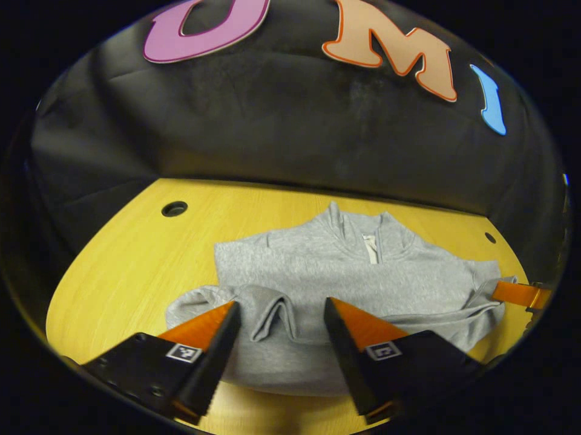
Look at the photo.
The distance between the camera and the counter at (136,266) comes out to 19.9 cm.
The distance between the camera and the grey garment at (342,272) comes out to 22.1 cm.
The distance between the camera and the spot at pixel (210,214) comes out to 31.2 cm.
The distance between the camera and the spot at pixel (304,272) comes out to 21.0 cm.
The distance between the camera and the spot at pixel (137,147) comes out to 34.3 cm.
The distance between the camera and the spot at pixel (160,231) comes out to 26.4 cm.
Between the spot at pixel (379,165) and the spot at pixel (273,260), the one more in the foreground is the spot at pixel (273,260).
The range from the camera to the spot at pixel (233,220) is 30.5 cm.
